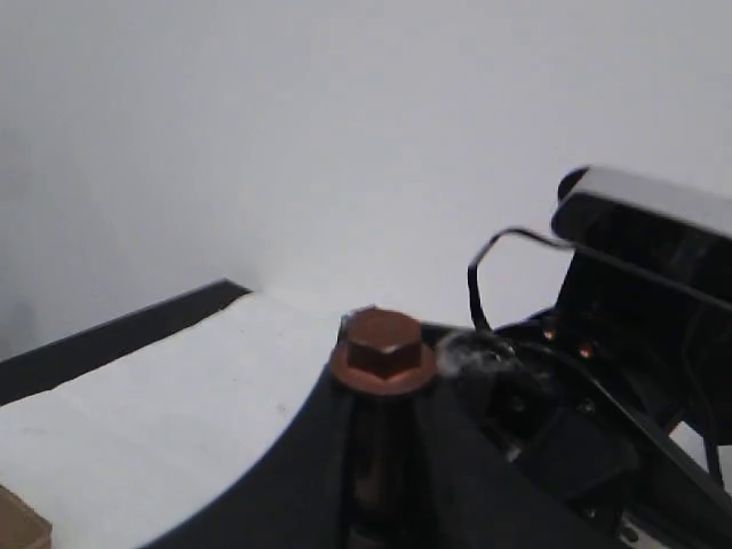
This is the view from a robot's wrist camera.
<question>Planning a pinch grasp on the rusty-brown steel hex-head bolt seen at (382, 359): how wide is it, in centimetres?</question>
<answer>2.0 cm</answer>
